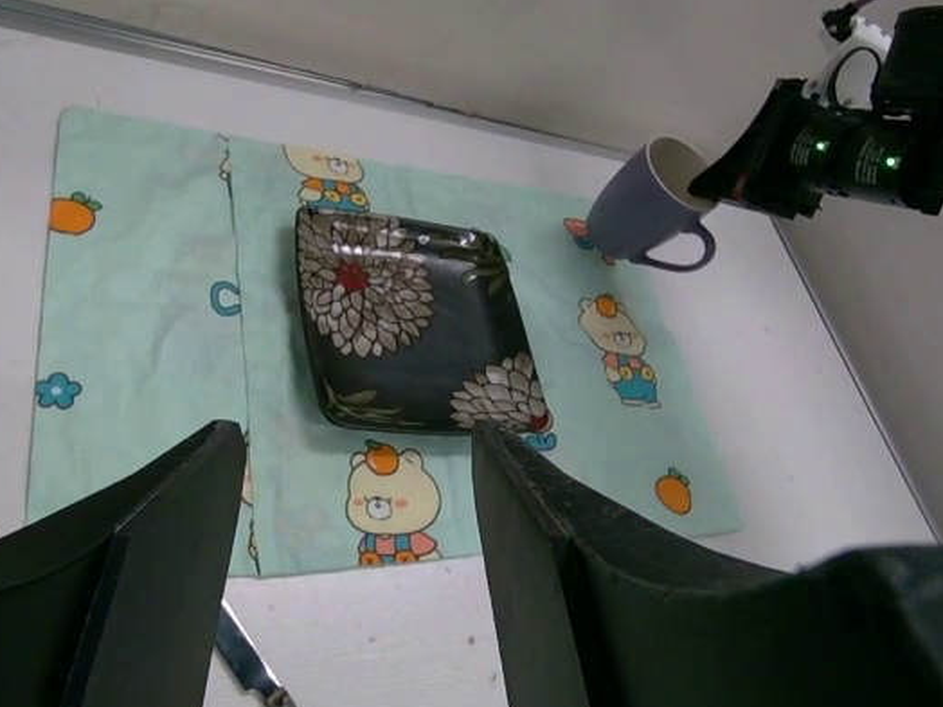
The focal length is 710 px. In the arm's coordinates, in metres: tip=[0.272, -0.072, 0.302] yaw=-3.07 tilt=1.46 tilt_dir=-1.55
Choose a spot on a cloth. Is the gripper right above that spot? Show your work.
Cloth: at (170, 335)
Going straight down, the gripper lands at: (161, 656)
Gap right in the image ≈ -0.026 m
Gap up in the image ≈ 0.200 m
Image right, in the arm's axes = (cos(yaw), sin(yaw)) = (cos(-3.07), sin(-3.07)) = (-0.997, -0.072)
Image up, in the arm's axes = (-sin(yaw), cos(yaw)) = (0.072, -0.997)
Move = gap right * image right + gap up * image up = -0.026 * (-0.997, -0.072) + 0.200 * (0.072, -0.997) = (0.040, -0.198) m
Goal = tip + move = (0.272, -0.072) + (0.040, -0.198) = (0.312, -0.270) m
Distance to move = sqrt(0.040^2 + (-0.198)^2) = 0.202 m
Lined up (within 0.02 m)? 0.202 >= 0.02, so no
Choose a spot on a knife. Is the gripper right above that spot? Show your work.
Knife: at (258, 679)
Going straight down, the gripper lands at: (161, 656)
Gap right in the image ≈ 0.055 m
Gap up in the image ≈ -0.009 m
Image right, in the arm's axes = (cos(yaw), sin(yaw)) = (cos(-3.07), sin(-3.07)) = (-0.997, -0.072)
Image up, in the arm's axes = (-sin(yaw), cos(yaw)) = (0.072, -0.997)
Move = gap right * image right + gap up * image up = 0.055 * (-0.997, -0.072) + (-0.009) * (0.072, -0.997) = (-0.055, 0.005) m
Goal = tip + move = (0.272, -0.072) + (-0.055, 0.005) = (0.217, -0.067) m
Distance to move = sqrt((-0.055)^2 + 0.005^2) = 0.055 m
Lined up (within 0.02 m)? 0.055 >= 0.02, so no
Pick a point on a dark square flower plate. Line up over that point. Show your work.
Dark square flower plate: at (409, 313)
Going straight down, the gripper lands at: (161, 656)
Gap right in the image ≈ 0.151 m
Gap up in the image ≈ 0.261 m
Image right, in the arm's axes = (cos(yaw), sin(yaw)) = (cos(-3.07), sin(-3.07)) = (-0.997, -0.072)
Image up, in the arm's axes = (-sin(yaw), cos(yaw)) = (0.072, -0.997)
Move = gap right * image right + gap up * image up = 0.151 * (-0.997, -0.072) + 0.261 * (0.072, -0.997) = (-0.132, -0.271) m
Goal = tip + move = (0.272, -0.072) + (-0.132, -0.271) = (0.140, -0.343) m
Distance to move = sqrt((-0.132)^2 + (-0.271)^2) = 0.301 m
Already lined up (within 0.02 m)? 0.301 >= 0.02, so no
